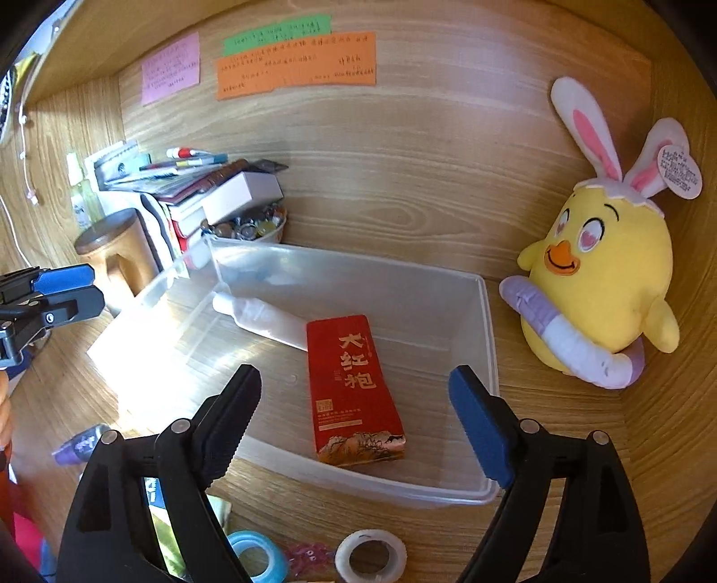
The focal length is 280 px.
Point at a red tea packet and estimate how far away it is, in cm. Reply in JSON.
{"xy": [354, 390], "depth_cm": 18.5}
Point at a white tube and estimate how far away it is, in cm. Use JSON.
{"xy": [265, 316], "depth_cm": 24.9}
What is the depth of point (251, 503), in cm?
13.6
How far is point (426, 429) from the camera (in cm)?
17.9
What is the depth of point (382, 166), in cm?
27.8
